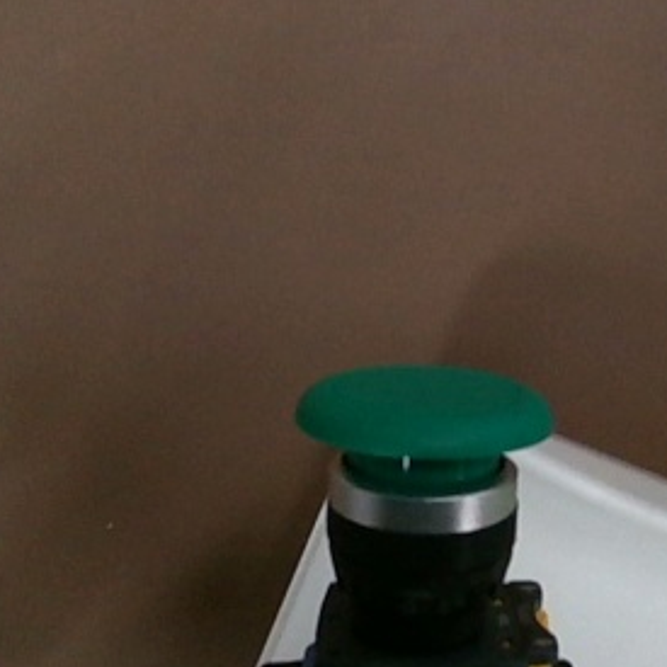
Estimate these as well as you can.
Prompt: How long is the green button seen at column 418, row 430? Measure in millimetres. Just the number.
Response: 36

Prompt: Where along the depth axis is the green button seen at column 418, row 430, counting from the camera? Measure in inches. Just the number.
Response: 5

